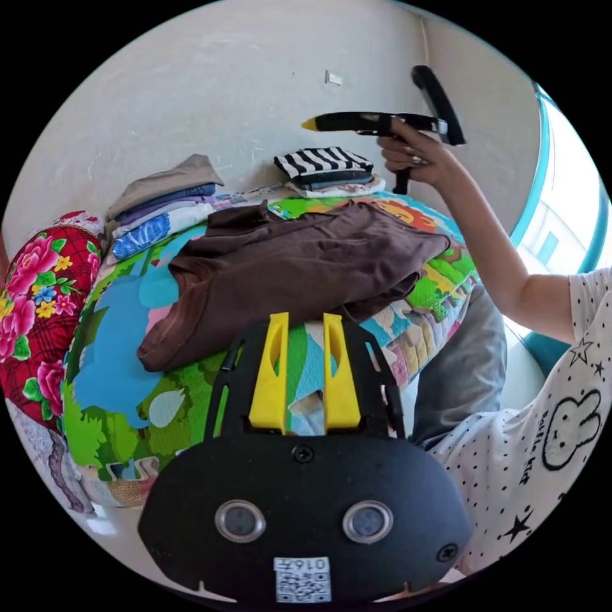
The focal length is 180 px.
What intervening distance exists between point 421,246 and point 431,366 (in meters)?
0.36

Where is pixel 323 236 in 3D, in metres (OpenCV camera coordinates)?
(0.040, -0.195, 0.440)

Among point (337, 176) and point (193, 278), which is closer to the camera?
point (193, 278)

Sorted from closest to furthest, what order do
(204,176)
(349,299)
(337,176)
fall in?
(349,299)
(204,176)
(337,176)

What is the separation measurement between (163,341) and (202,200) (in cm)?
58.9

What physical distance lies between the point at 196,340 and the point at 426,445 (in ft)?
1.72

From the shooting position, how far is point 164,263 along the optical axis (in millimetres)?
392

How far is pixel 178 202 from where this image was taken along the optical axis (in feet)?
1.55

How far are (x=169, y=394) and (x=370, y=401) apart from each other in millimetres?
267

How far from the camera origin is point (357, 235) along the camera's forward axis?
1.402 ft

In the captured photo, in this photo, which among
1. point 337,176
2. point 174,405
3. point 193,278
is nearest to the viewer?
point 174,405

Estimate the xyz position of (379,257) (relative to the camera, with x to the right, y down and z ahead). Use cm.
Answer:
(14.0, -10.5, 32.5)

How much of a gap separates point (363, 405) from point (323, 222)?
52.5 cm

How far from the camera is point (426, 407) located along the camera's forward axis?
41.8cm

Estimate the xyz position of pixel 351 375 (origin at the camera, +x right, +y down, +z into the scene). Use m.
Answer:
(0.020, 0.029, 0.078)

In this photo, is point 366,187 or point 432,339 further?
point 366,187

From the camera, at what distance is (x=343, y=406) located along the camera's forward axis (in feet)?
0.21

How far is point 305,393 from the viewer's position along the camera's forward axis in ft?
0.71

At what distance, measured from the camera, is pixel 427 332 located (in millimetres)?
288

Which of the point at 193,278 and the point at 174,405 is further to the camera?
the point at 193,278

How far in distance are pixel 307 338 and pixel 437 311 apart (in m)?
0.25

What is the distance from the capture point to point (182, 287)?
12.63 inches

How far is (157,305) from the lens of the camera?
0.964 feet
